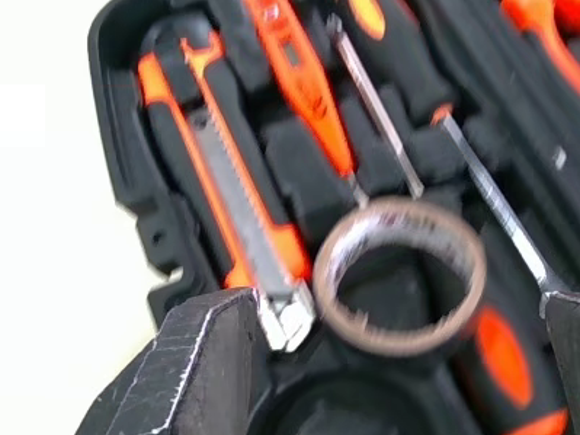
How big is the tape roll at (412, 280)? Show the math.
Actual size ≈ 5.2 cm
Opposite edges: (316, 264), (482, 292)
Size in pixels = √((482 - 316)² + (292 - 264)²) = 168 px
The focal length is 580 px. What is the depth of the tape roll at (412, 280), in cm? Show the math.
Depth = focal length · actual size / size in pixels = 580 · 5.2 / 168 = 18.0 cm
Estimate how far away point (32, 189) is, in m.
0.24
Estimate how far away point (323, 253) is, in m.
0.18
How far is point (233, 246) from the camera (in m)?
0.20
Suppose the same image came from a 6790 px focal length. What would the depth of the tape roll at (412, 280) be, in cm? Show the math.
Depth = focal length · actual size / size in pixels = 6790 · 5.2 / 168 = 210.2 cm
